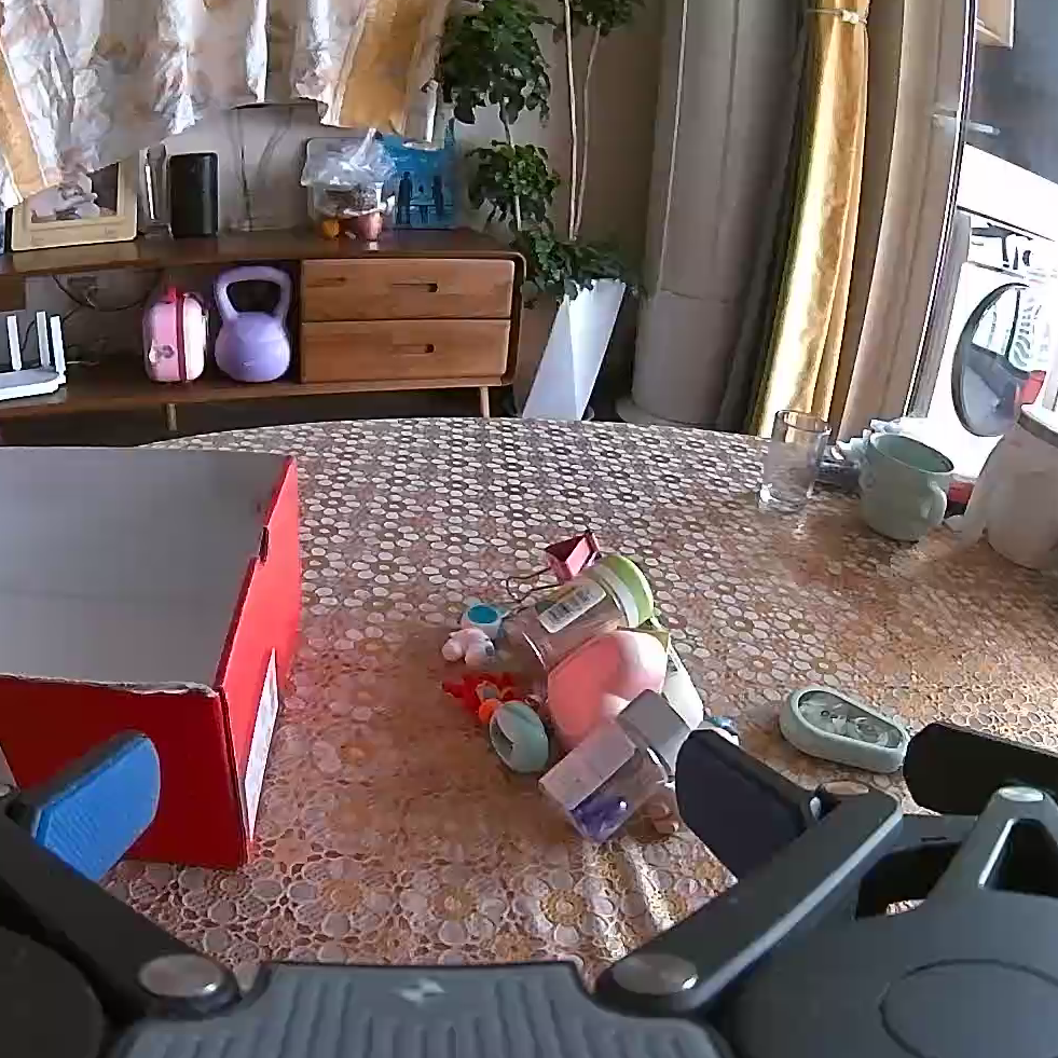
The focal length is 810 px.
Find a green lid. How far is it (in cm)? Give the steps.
Pixel: (616, 573)
Edge pixels: (603, 555), (649, 618)
Size in the image = √((649 - 603)² + (618 - 555)²) = 78 px
Real size ≈ 4.5 cm
Depth = focal length · real size / size in the image = 810 · 4.5 / 78 = 46.7 cm
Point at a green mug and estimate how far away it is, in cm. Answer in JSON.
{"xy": [903, 481], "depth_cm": 61.5}
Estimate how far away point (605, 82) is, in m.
1.801
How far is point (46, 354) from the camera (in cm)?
181.3
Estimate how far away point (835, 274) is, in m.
1.690
